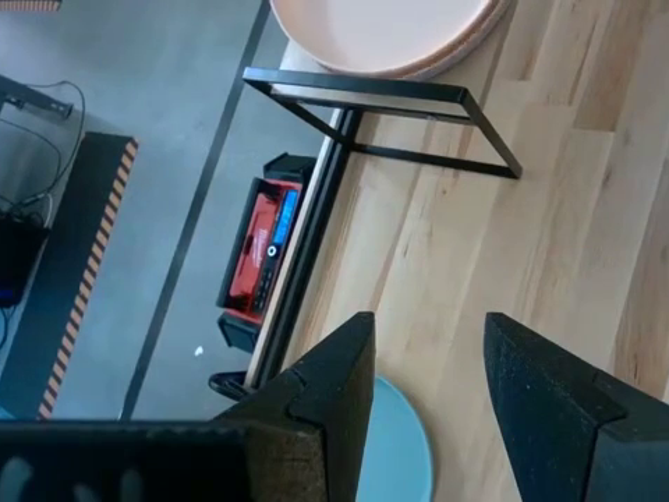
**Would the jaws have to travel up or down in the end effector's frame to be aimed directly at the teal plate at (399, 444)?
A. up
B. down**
B.

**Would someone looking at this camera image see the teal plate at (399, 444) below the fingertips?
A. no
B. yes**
B.

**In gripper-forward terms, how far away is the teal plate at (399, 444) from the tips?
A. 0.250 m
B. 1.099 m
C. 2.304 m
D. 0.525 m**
A.

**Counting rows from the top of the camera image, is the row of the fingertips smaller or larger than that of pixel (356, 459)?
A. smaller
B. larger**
A.

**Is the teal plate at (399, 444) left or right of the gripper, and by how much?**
0.006 m to the left

